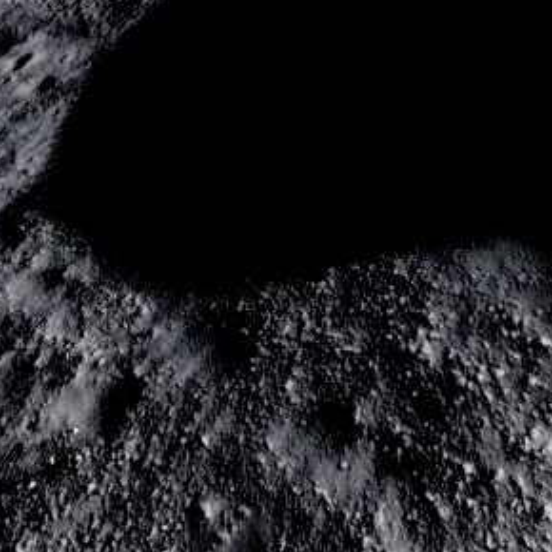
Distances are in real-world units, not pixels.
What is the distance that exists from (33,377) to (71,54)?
9722 millimetres

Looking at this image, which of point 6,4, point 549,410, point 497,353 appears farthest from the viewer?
point 6,4

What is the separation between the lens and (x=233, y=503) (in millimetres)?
4206

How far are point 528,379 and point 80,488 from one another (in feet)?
11.1

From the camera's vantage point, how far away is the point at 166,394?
17.2 feet

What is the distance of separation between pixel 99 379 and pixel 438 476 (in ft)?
10.4

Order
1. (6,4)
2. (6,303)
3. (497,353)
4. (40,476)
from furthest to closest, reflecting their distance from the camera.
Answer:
(6,4) > (6,303) > (40,476) > (497,353)

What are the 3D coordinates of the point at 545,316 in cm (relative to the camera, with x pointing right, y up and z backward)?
(205, -32, -437)

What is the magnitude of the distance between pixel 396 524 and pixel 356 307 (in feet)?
6.24

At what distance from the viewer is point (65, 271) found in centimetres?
714

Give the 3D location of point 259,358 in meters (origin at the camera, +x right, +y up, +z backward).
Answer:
(-0.09, -0.69, -5.12)

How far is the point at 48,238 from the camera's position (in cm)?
780

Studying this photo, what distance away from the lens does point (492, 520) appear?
3.52m

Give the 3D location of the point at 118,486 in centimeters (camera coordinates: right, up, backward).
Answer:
(-111, -155, -470)

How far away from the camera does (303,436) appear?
437 centimetres

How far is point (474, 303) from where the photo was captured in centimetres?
466

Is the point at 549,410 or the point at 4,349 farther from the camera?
the point at 4,349

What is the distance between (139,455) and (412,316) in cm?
236

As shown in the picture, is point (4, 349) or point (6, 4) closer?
point (4, 349)

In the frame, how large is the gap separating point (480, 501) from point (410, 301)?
1755 millimetres

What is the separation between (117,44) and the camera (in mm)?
13347

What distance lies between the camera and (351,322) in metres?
5.01
